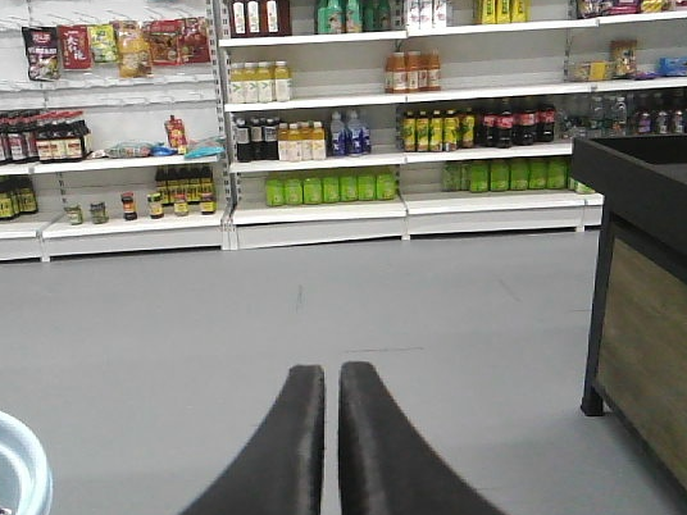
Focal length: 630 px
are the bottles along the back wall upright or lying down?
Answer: The bottles are standing upright.
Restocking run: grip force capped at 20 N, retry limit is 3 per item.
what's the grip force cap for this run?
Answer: The grip force is capped at 20 N.
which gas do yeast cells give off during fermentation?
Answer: Carbon dioxide
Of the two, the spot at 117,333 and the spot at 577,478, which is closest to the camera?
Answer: spot at 577,478
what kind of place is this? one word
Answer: Store
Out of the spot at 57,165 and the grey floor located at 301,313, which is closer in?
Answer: grey floor located at 301,313
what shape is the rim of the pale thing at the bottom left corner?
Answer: Its rim is curved, like part of a circle.
